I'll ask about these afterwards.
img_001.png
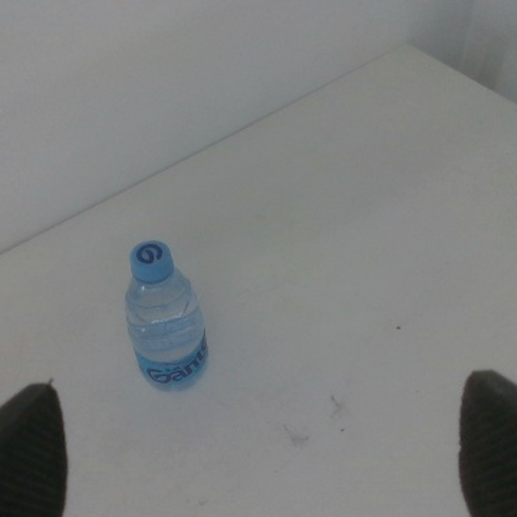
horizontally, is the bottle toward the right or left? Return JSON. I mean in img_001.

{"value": "left"}

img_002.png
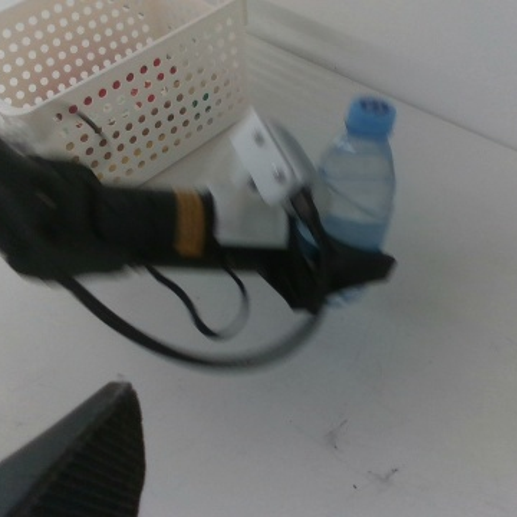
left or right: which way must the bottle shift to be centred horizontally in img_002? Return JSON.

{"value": "left"}

